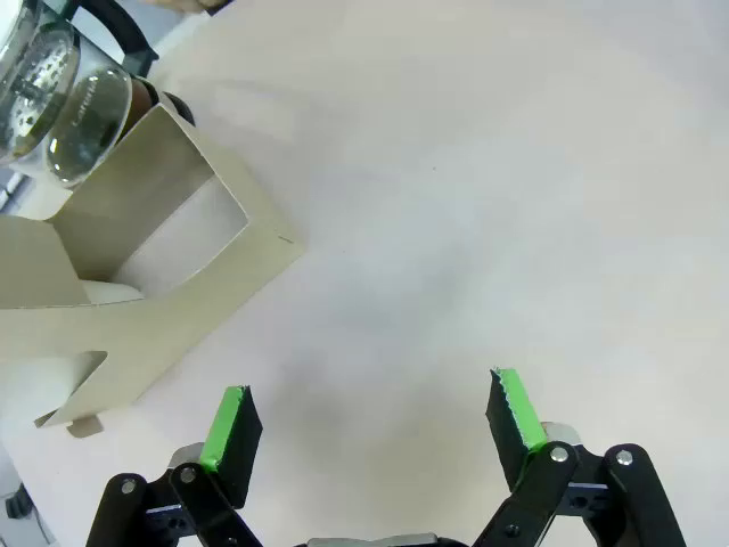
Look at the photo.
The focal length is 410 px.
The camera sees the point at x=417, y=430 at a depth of 237 mm.
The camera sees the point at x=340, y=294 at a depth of 249 mm.
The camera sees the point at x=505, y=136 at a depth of 241 mm.
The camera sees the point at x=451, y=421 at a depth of 234 mm.
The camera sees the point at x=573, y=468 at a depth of 82 mm.
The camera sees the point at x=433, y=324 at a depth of 240 mm.
